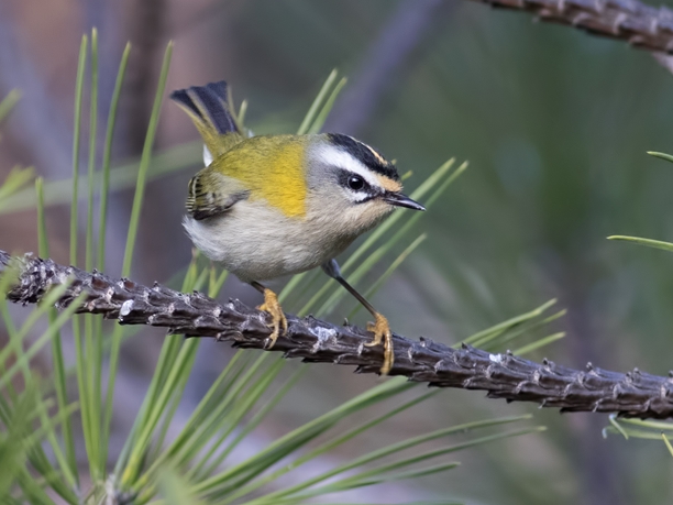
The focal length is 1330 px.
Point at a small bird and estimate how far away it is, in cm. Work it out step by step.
Location: (285, 202)
Endpoints: (170, 97), (390, 330)
Size in pixels = √((390 - 170)² + (330 - 97)²) = 320 px
Real size ≈ 7.2 cm
Distance = focal length × real size / size in pixels = 1330 × 7.2 / 320 = 29.9 cm
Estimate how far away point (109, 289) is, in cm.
19.3
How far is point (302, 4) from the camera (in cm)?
37.9
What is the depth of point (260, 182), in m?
0.310
